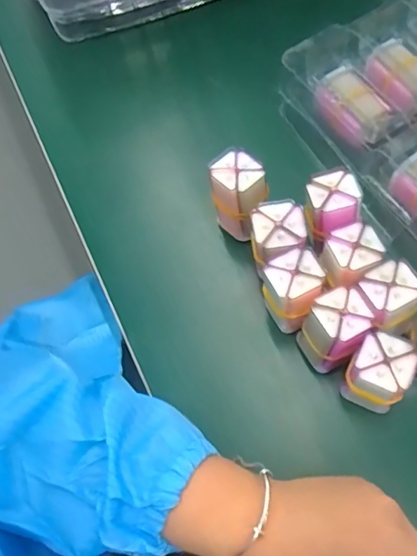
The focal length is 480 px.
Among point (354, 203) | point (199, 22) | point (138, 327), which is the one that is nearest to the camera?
point (354, 203)

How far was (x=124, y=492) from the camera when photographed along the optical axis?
252 millimetres

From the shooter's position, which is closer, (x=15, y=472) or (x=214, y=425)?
(x=15, y=472)

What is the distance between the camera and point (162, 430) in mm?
280

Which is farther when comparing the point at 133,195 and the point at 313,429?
the point at 133,195

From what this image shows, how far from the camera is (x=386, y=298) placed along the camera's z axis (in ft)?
0.921

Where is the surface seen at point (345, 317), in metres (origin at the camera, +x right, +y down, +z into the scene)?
(0.083, 0.025, 0.280)

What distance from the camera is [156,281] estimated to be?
36.8 centimetres

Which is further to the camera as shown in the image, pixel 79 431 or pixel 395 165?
pixel 395 165

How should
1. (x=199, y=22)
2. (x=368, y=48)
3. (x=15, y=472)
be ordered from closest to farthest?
(x=15, y=472), (x=368, y=48), (x=199, y=22)

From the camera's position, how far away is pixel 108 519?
0.241 meters

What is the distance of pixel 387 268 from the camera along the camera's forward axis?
0.292m

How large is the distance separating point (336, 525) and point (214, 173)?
0.758ft

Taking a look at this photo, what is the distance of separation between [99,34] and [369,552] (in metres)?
0.487

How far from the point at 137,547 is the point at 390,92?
38.0cm

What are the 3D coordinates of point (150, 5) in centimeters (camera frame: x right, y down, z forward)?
(-5.0, -25.1, 48.0)

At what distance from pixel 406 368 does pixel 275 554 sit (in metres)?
0.124

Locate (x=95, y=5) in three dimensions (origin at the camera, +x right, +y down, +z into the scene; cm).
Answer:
(-9.7, -24.0, 46.4)

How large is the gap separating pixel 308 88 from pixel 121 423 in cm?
29.2

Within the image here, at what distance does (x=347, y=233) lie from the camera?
305 mm

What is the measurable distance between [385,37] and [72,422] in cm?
38.4

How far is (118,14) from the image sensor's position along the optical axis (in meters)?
0.478

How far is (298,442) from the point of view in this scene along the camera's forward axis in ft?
1.053
